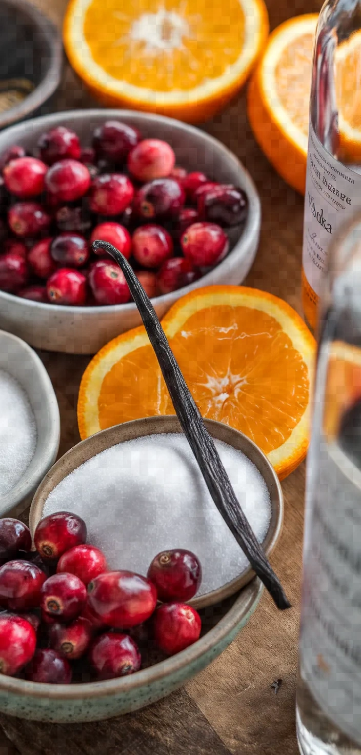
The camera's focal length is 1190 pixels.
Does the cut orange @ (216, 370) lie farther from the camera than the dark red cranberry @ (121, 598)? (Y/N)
Y

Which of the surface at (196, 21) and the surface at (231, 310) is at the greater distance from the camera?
the surface at (196, 21)

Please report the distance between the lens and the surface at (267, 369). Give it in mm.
409 mm

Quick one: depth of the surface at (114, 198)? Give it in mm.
450 mm

